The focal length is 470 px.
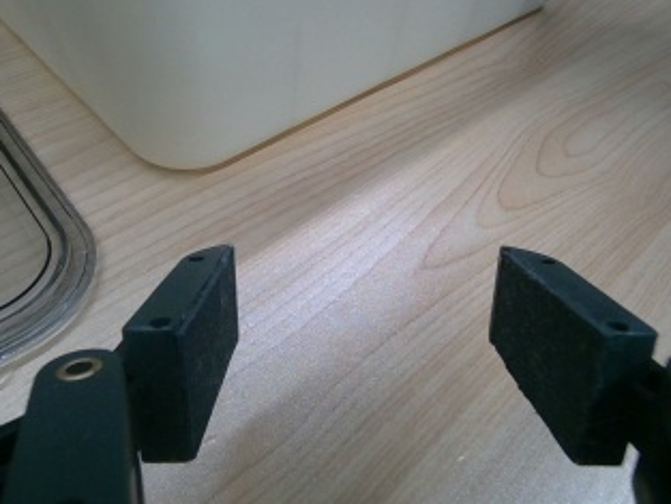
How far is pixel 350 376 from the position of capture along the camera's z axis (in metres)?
0.13

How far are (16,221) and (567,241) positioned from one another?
189mm

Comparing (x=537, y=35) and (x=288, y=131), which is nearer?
(x=288, y=131)

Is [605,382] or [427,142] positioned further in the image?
[427,142]

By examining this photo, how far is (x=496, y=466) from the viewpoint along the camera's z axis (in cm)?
11.8

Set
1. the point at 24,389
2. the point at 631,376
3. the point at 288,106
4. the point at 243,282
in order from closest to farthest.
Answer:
the point at 631,376
the point at 24,389
the point at 243,282
the point at 288,106

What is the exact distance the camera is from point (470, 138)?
20.3 centimetres

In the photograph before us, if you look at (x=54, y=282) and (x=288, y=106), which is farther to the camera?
(x=288, y=106)

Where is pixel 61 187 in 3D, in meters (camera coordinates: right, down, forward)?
(-0.096, -0.023, 0.160)

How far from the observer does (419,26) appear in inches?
8.04

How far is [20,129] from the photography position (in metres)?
0.18

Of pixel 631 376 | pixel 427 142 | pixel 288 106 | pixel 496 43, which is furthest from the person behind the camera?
pixel 496 43

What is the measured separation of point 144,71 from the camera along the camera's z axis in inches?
5.30

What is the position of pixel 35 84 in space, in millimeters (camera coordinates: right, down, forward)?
(-128, -72, 194)

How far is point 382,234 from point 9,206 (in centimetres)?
12.5

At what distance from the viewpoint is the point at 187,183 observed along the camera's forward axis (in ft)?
0.55

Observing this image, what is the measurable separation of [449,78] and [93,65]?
0.16m

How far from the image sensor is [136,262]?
0.473 ft

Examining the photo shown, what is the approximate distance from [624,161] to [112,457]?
22.4cm

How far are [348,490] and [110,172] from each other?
133 millimetres

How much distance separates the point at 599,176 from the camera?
196 millimetres

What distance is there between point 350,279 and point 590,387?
0.09 m

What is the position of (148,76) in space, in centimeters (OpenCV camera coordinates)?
(-5.5, -5.2, 13.6)
